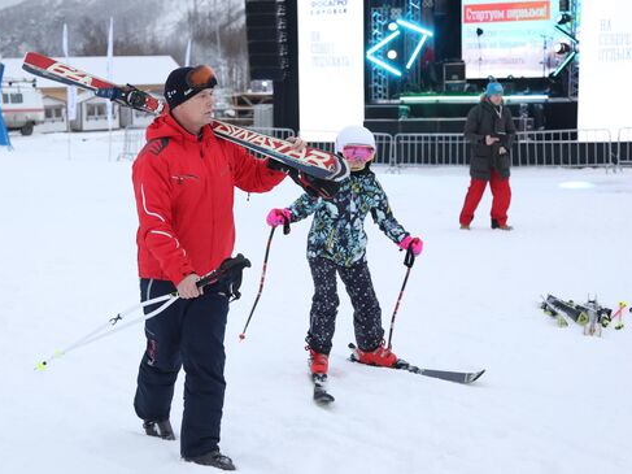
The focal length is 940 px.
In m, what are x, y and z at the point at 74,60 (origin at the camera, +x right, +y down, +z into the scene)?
(-17.72, -12.96, 68.40)

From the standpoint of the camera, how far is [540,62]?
73.0ft

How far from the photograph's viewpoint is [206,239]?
167 inches

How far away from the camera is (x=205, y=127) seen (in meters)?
4.33

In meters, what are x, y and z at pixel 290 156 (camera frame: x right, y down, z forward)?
(-0.12, -0.38, 4.45)

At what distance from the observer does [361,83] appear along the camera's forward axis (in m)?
22.3

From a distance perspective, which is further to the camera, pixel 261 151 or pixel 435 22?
pixel 435 22

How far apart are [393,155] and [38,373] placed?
16464 mm

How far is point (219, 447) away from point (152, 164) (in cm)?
148

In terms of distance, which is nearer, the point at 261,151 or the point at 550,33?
the point at 261,151

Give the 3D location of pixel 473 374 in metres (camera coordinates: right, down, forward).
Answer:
(0.99, 0.87, 5.93)

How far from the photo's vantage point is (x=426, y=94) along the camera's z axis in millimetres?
22035

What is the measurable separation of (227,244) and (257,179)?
437mm

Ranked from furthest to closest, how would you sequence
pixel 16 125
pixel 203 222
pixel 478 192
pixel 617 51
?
pixel 16 125, pixel 617 51, pixel 478 192, pixel 203 222

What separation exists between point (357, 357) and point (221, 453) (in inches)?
80.5

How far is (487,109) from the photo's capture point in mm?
12405

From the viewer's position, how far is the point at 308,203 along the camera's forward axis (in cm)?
571

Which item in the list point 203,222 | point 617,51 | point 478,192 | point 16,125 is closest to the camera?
point 203,222

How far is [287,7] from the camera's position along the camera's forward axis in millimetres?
22552

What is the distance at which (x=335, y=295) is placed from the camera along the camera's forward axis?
5.86 metres

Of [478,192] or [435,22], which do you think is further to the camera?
[435,22]

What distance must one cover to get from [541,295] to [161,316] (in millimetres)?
4825

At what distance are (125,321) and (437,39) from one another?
700 inches
